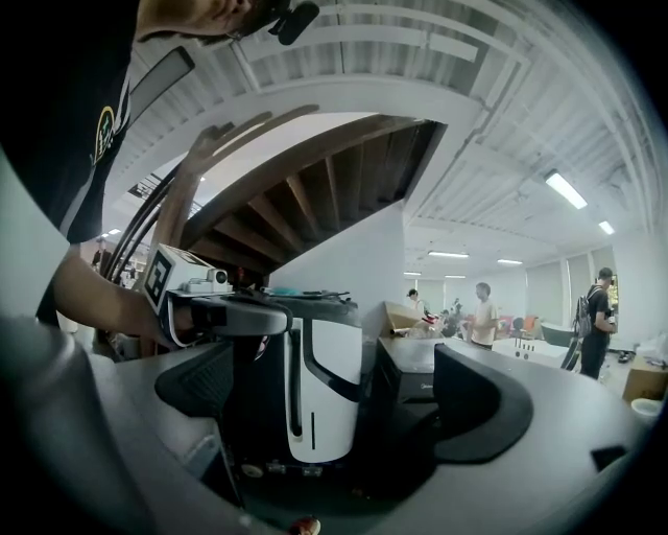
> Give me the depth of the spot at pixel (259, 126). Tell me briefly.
Around 0.83 m.
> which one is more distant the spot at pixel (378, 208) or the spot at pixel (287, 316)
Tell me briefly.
Farther: the spot at pixel (378, 208)
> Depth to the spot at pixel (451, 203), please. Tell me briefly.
Estimated at 2.07 m.
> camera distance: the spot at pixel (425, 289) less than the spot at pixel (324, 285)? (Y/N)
N
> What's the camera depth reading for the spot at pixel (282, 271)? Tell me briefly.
About 2.02 m from the camera.
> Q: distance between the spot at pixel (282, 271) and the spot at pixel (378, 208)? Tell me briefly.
Close to 1.54 m.
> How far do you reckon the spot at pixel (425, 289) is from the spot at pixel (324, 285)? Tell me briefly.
Looks like 4.99 m.
